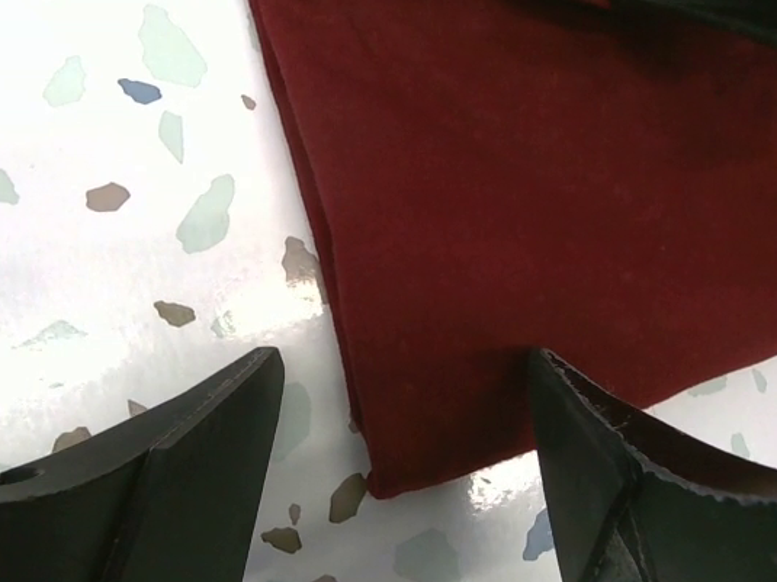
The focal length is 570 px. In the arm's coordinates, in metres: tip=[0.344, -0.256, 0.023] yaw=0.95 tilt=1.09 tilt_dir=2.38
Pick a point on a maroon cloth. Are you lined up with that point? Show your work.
Maroon cloth: pixel (586, 179)
Spot straight below the gripper: (403, 362)
Error right in the image: about 0.059 m
Error up in the image: about 0.058 m
Image right, in the arm's axes = (cos(yaw), sin(yaw)) = (cos(0.95), sin(0.95)) = (0.582, 0.813)
Image up, in the arm's axes = (-sin(yaw), cos(yaw)) = (-0.813, 0.582)
Move = error right * image right + error up * image up = 0.059 * (0.582, 0.813) + 0.058 * (-0.813, 0.582) = (-0.013, 0.082) m
New position = tip + move = (0.344, -0.256) + (-0.013, 0.082) = (0.331, -0.174) m
Distance to move = sqrt((-0.013)^2 + 0.082^2) = 0.083 m
Lined up (within 0.02 m)? 0.083 >= 0.02, so no
